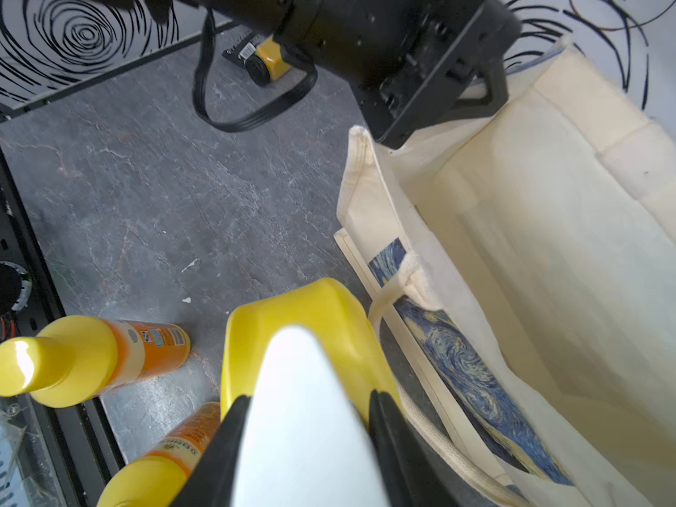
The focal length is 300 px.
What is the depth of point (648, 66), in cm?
37.2
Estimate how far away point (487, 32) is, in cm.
11.6
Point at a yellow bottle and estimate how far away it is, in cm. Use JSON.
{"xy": [85, 355], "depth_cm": 19.2}
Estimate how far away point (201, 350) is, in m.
0.39
